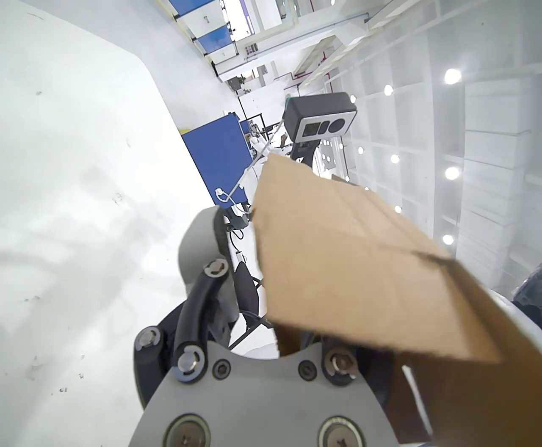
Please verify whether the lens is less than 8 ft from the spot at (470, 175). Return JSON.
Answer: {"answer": false}
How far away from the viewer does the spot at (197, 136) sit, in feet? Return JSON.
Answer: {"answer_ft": 4.7}
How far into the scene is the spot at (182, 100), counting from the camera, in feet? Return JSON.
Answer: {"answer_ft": 9.4}
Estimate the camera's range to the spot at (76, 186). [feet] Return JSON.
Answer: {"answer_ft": 0.8}
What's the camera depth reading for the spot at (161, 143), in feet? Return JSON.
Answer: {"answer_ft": 1.7}
